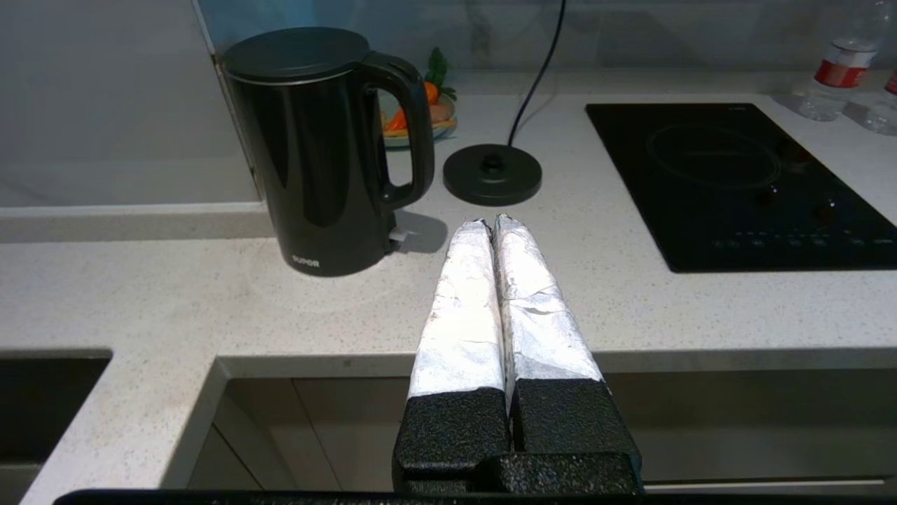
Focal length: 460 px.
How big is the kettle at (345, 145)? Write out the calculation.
Real span ≈ 24.9 cm
Edges: (306, 27), (382, 257)
Span in the image = √((382 − 306)² + (257 − 27)²) = 242 px
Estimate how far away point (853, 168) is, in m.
0.682
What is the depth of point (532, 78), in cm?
85.8
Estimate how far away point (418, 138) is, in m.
0.421
